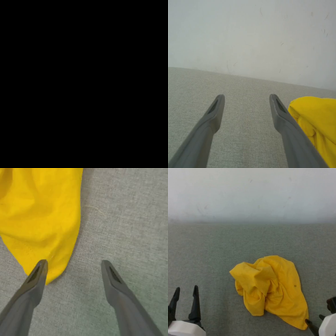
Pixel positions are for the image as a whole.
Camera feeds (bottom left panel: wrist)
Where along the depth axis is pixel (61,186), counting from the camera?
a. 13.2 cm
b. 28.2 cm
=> a.
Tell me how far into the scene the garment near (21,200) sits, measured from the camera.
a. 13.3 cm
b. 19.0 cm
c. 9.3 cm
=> a.
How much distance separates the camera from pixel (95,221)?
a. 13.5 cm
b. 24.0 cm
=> a.
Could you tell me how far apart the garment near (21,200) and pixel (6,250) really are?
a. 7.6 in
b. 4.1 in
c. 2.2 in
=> c.
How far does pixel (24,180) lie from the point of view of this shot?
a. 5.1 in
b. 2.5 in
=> a.
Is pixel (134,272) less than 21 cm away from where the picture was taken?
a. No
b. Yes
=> b.
